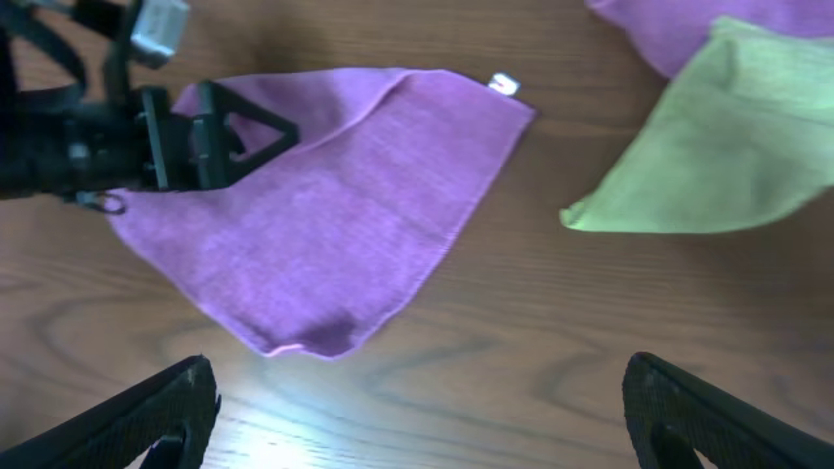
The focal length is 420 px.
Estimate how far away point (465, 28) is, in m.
0.404
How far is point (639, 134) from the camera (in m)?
0.366
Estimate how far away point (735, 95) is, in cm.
33.3
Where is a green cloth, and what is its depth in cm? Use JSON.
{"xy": [725, 163], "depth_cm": 33.2}
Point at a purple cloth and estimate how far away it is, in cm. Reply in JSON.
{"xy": [667, 25], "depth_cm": 35.9}
